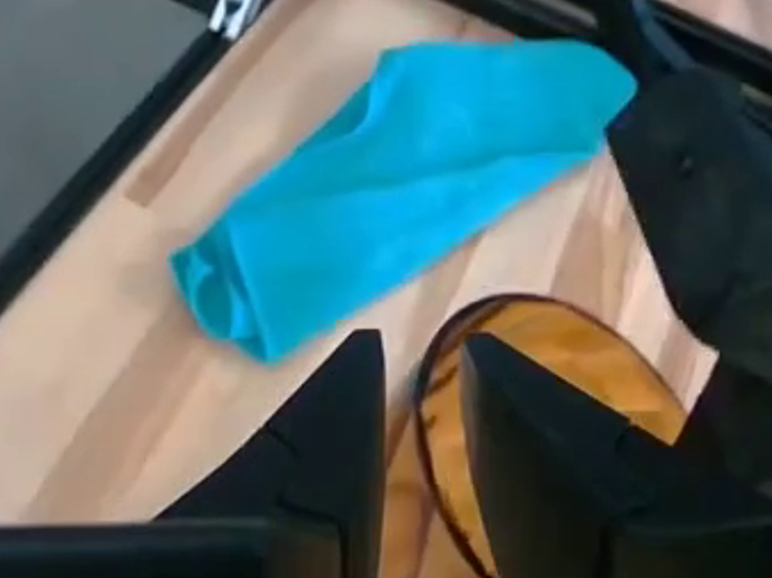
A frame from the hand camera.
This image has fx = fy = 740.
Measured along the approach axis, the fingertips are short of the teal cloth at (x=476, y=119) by 34 centimeters.
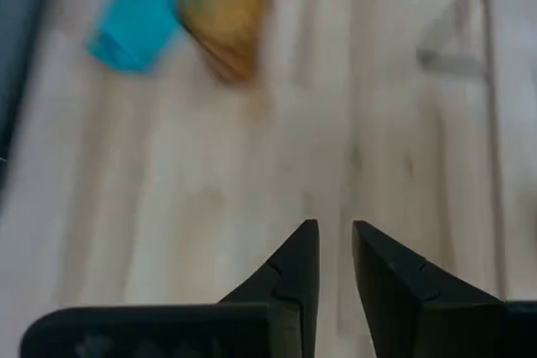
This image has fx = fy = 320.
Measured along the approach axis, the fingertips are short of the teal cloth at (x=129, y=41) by 31 centimeters.
